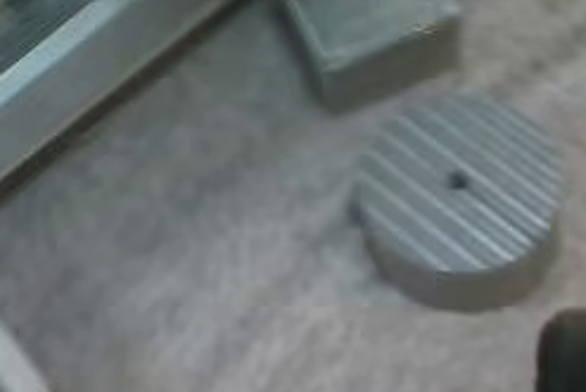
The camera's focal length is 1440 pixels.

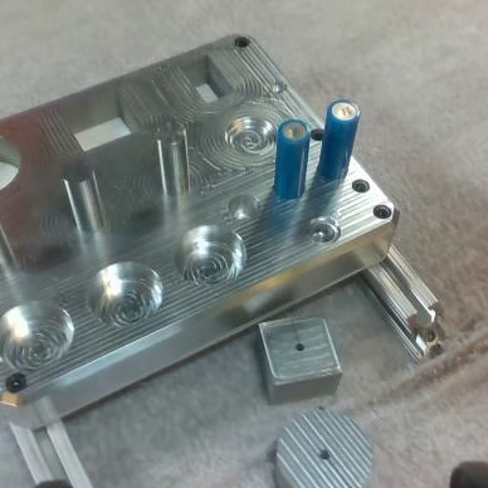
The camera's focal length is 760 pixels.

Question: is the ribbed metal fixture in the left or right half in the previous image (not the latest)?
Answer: Right.

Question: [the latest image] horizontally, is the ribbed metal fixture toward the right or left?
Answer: Right.

